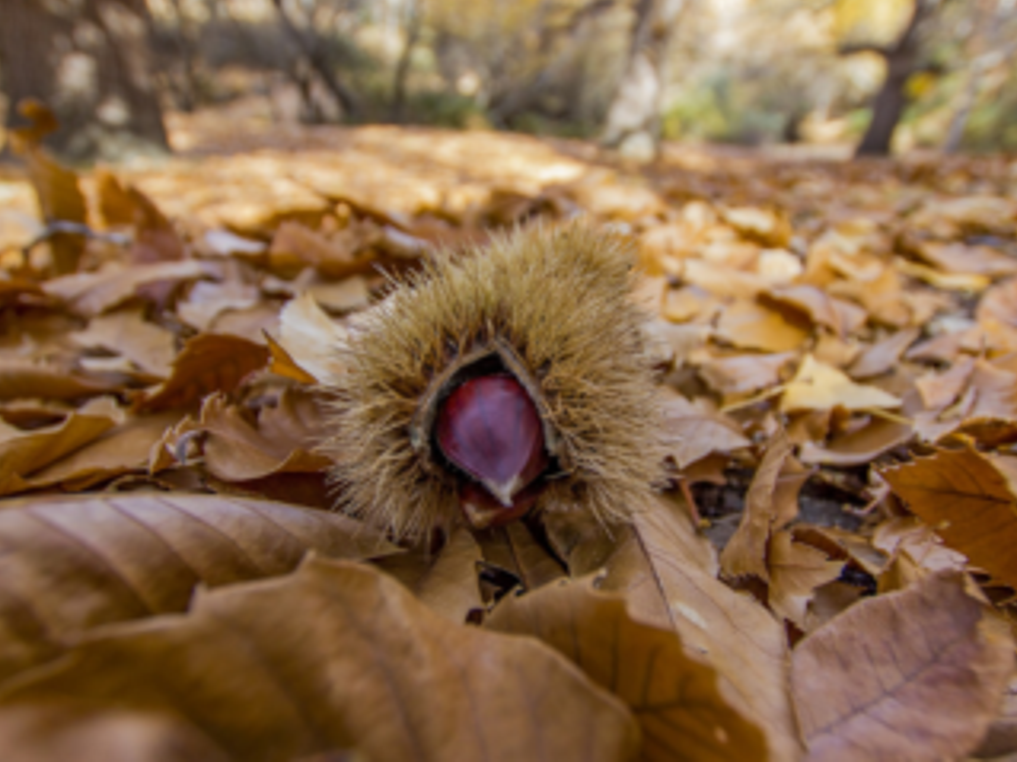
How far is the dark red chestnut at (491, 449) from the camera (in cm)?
11.1
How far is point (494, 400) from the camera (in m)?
0.120
